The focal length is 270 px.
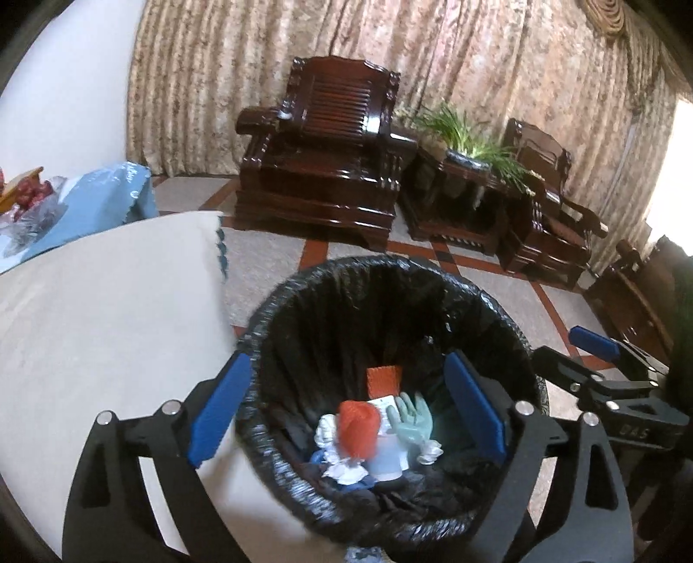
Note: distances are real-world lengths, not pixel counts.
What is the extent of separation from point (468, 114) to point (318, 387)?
2.02 metres

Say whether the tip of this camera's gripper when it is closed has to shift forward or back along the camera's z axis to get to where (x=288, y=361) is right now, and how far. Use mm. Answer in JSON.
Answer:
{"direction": "forward", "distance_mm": 150}

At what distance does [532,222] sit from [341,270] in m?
1.50

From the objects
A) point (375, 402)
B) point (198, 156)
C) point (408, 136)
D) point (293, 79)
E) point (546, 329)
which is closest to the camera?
point (375, 402)

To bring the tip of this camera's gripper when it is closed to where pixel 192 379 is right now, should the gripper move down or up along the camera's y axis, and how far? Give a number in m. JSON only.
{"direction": "down", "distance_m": 0.054}

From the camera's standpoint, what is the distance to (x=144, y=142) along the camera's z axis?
155.1cm

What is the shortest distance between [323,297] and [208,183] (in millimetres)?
1915

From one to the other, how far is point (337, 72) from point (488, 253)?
156.0cm

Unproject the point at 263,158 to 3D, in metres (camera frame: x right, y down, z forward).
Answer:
(-0.405, -0.594, 1.117)

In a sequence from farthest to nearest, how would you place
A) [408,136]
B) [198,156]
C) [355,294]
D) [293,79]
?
[198,156] > [293,79] > [408,136] > [355,294]

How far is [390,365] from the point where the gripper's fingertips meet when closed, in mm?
329

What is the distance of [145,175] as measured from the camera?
2.286ft

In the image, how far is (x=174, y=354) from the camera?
22.0 cm

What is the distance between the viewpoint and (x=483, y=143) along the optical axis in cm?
129.1

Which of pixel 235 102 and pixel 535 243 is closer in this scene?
pixel 535 243

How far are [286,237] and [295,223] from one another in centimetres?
16.6

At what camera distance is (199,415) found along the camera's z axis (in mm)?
69

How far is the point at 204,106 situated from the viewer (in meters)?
1.49

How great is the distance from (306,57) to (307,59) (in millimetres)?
54

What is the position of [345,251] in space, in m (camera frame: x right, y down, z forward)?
(-0.014, -0.161, 1.305)

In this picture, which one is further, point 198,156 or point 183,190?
point 198,156

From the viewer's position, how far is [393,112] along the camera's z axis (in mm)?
1489

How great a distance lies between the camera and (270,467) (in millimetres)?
143

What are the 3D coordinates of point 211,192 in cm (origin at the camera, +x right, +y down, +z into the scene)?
(-95.9, -63.9, 160.3)

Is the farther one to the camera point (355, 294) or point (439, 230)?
point (439, 230)

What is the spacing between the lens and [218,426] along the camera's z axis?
0.08 m

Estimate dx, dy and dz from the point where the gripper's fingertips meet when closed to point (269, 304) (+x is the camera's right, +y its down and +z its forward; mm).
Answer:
(-79, -15, 127)
